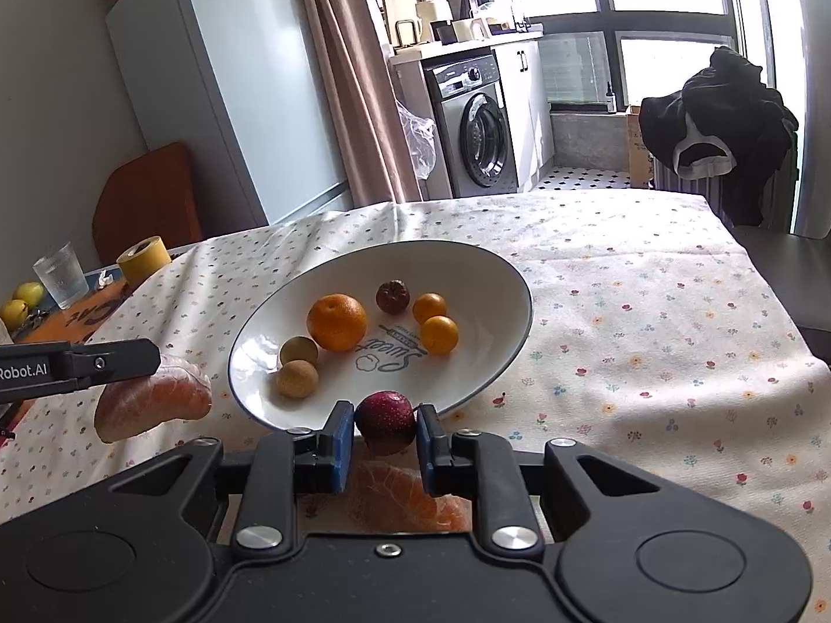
Based on the image, is the dark red round fruit seen at (383, 416) less than 3.9 cm across? Yes
Camera-relative depth: does the white plate seen at (487, 295) move closer or farther to get to the dark red round fruit seen at (383, 416)? closer
To get the dark red round fruit seen at (383, 416) to the white plate seen at (487, 295), which way does it have to go in the frame: down or up? up
